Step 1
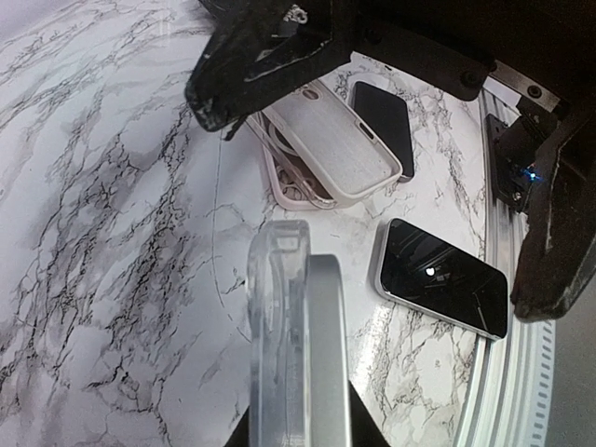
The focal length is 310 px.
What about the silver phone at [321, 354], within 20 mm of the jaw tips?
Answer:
No
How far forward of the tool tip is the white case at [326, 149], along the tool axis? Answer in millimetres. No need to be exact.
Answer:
Roughly 192 mm
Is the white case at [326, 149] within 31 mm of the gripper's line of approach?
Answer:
No
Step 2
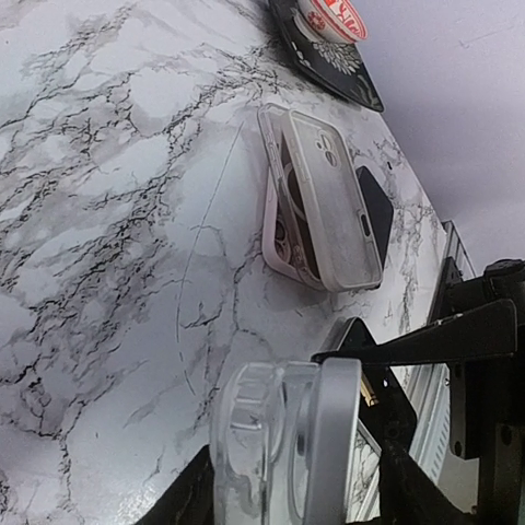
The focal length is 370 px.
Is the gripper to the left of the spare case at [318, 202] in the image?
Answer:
Yes
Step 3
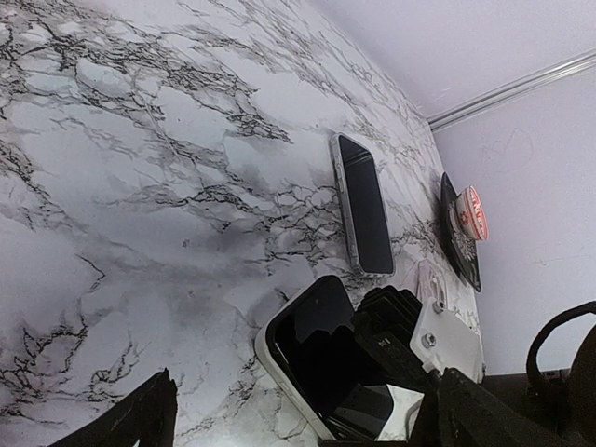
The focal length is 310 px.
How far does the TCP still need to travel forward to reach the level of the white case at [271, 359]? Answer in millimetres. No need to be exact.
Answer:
Roughly 67 mm
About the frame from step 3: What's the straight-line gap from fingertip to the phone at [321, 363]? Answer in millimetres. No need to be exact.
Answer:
Roughly 112 mm
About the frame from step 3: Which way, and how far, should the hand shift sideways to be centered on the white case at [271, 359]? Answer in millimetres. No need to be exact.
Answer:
21 mm to the left
